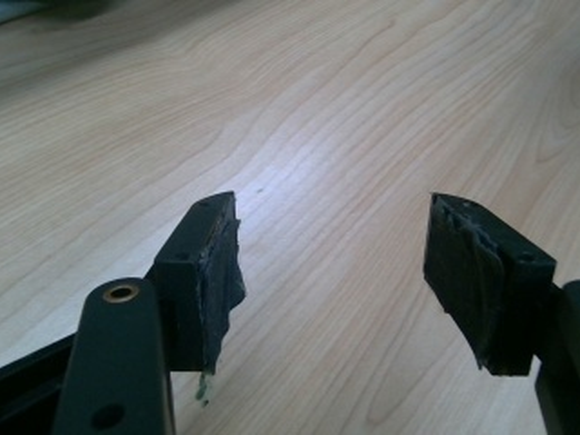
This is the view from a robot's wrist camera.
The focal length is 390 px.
Operator: Any idea how far pixel x=497, y=113 is from pixel x=212, y=272? [millimeters]
Robot: 234 mm
Operator: Any idea how far pixel x=383, y=29 is from pixel x=501, y=381? [millimeters]
Robot: 213 mm
Operator: Any idea how far pixel x=339, y=87 is from pixel x=415, y=240? [millimeters]
Robot: 95 mm
